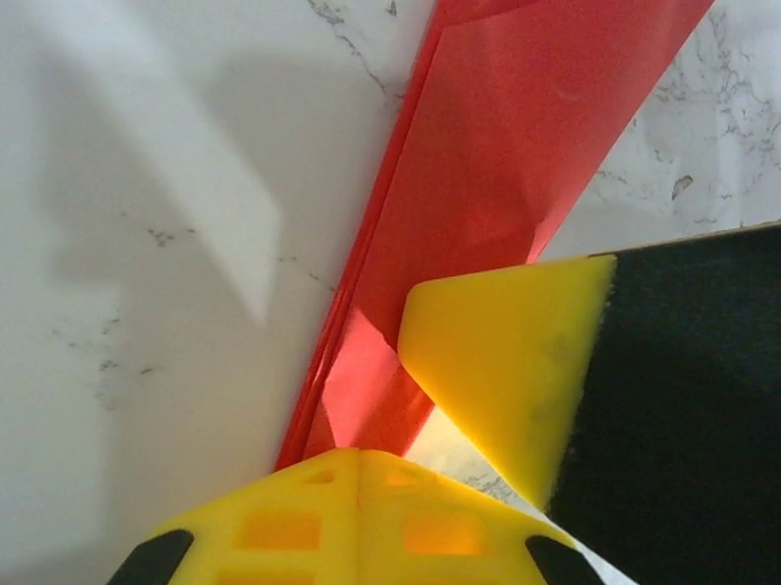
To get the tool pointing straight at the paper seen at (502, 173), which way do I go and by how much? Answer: Move the gripper 29 mm to the right and 45 mm up.
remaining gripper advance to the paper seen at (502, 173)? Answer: Close to 42 mm.
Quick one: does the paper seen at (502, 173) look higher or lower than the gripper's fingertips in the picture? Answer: In the picture, the paper seen at (502, 173) appears higher than the gripper's fingertips.
